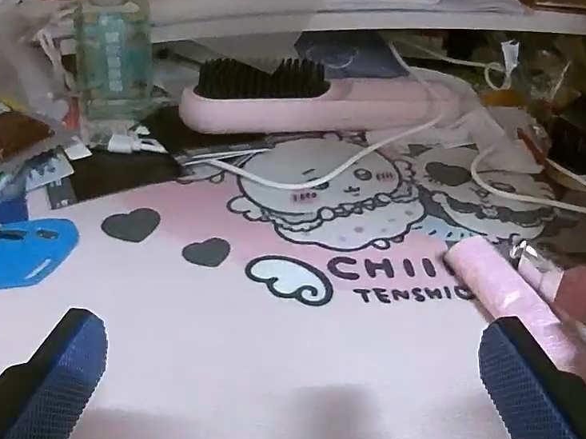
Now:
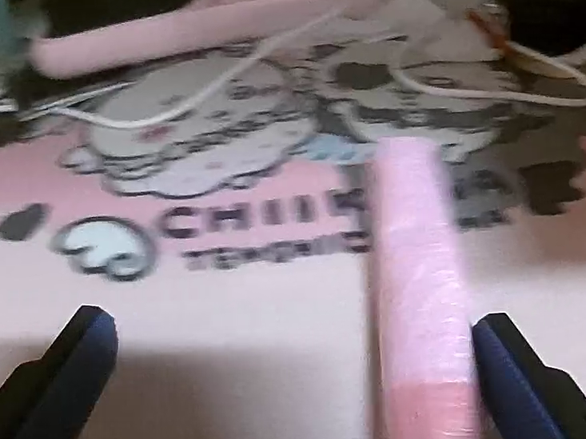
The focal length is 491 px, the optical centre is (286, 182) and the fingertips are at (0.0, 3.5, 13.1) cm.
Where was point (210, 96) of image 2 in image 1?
[341, 173]
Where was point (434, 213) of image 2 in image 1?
[519, 279]
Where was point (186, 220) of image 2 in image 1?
[349, 266]
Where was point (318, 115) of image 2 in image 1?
[423, 201]
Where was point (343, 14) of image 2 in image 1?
[437, 124]
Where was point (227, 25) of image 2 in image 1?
[349, 116]
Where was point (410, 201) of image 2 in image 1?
[496, 271]
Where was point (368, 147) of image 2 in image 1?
[462, 230]
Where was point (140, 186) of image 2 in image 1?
[305, 237]
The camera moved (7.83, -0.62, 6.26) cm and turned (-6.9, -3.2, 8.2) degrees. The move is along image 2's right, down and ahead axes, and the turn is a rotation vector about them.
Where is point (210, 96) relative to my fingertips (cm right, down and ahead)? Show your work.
Match in image 1: (341, 173)
Lens distortion: small
With the camera's turn undone = (341, 173) rotated by (6.9, 3.2, -8.2) degrees = (363, 103)
Shift in x = 363 − 210 = 153 px
Pixels from centre = 363 − 286 = 77 px
Depth = (focal length × move right − pixels from centre × move ahead) / shift = (491 × 7.83 − 77 × 6.26) / 153 = (3844.53 − 482.02) / 153 = 3362.51 / 153 = 22.0 cm
Right of the camera = (x − centre x) × depth / focal length = (210 − 286) × 22.0 / 491 = -3.4 cm
Down from the camera = (y − centre y) × depth / focal length = (96 − 182) × 22.0 / 491 = -3.9 cm
From the fingertips = (right, down, depth) − fingertips = (-3.4, -3.9, 22.0) − (0.0, 3.5, 13.1) = (-3.4, -7.4, 8.9) cm
Is that point where the fingertips would close? no
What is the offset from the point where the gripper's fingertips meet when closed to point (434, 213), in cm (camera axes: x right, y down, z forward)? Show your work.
Match in image 1: (519, 279)
Lens distortion: too large to triangulate
Depth ≈ 13.7 cm
Right of the camera ≈ 4.3 cm
Down from the camera ≈ 0.9 cm
From the fingertips = (right, down, depth) − fingertips = (4.3, 0.9, 13.7) − (0.0, 3.5, 13.1) = (4.3, -2.6, 0.6) cm
Is that point where the fingertips would close? no
